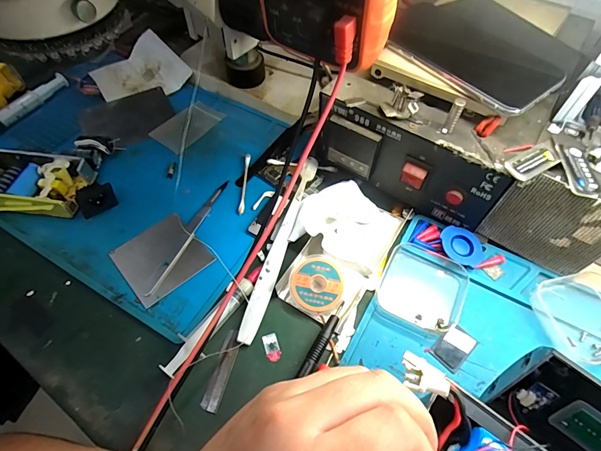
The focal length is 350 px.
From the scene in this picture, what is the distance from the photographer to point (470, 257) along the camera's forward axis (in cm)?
29.2

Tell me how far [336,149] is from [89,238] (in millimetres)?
233

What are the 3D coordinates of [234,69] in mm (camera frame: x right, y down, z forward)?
(-70, -167, 380)

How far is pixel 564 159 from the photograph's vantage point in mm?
244

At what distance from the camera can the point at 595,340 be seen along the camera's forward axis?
25.8cm

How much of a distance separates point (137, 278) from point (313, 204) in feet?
0.531

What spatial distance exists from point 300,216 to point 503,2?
27.9 cm

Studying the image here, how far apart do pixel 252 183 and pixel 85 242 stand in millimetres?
157

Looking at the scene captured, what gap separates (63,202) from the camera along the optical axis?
0.306 meters

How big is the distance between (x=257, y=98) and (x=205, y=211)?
0.151 metres

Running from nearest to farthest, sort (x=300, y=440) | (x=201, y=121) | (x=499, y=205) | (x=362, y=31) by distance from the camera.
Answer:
(x=300, y=440) → (x=362, y=31) → (x=499, y=205) → (x=201, y=121)

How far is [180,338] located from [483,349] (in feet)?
0.732

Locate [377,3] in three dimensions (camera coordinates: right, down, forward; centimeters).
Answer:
(4.1, -11.8, 19.1)

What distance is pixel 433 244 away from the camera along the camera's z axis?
1.008 feet

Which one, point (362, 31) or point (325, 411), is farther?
point (362, 31)

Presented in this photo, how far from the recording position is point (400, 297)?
0.932 feet

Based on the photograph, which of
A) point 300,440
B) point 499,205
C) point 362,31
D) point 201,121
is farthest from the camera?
point 201,121

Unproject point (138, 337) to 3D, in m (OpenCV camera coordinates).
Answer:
(-0.123, 0.086, 0.266)

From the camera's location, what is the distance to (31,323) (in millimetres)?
266

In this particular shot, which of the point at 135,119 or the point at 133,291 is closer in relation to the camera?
the point at 133,291

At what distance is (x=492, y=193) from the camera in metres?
0.265

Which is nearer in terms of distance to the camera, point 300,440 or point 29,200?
point 300,440

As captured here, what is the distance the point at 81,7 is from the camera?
0.633 ft
